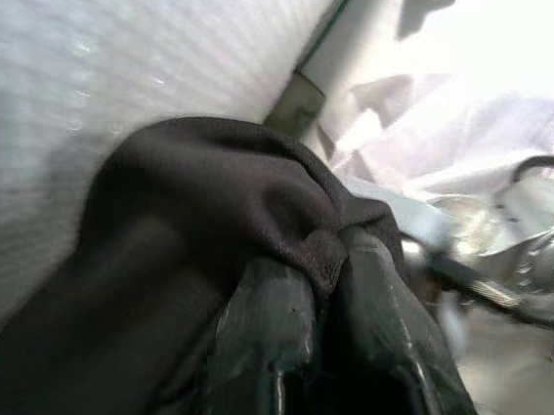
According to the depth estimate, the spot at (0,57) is 9.6 cm from the camera.
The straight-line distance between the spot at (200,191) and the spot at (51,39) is 6.3 cm.
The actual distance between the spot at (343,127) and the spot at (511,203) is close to 26.5 cm.
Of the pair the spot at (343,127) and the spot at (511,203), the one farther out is the spot at (343,127).
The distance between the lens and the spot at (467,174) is 35.7 cm.
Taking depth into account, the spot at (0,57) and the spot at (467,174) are 35.3 cm apart.
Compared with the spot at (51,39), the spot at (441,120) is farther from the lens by 27.6 cm.
